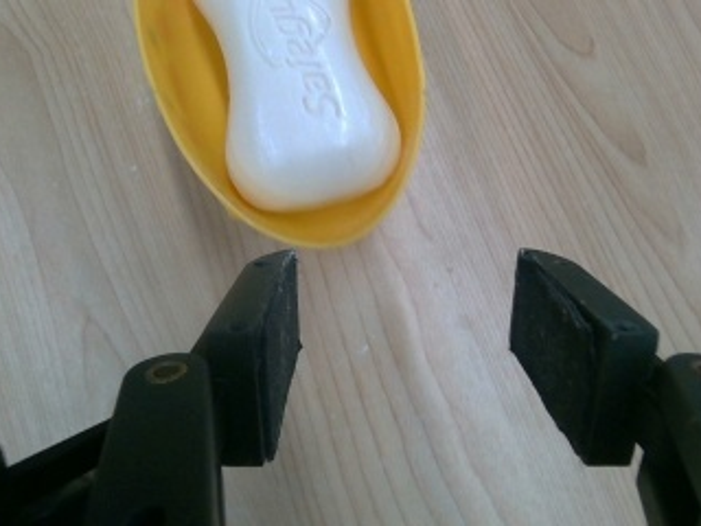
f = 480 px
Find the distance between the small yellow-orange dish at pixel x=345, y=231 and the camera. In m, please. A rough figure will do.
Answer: I'd estimate 0.14 m.
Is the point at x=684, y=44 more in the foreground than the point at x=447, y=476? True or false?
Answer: False.
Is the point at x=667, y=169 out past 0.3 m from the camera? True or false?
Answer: False.
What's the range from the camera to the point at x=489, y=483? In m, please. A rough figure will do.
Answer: Close to 0.17 m.
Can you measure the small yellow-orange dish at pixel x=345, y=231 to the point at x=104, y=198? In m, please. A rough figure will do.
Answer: It comes to 0.10 m.
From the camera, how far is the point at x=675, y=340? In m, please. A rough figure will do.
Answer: The depth is 0.18 m.
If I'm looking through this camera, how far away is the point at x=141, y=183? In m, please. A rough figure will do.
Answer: 0.18 m, roughly.
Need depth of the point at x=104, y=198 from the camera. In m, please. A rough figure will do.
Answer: It's roughly 0.18 m from the lens.
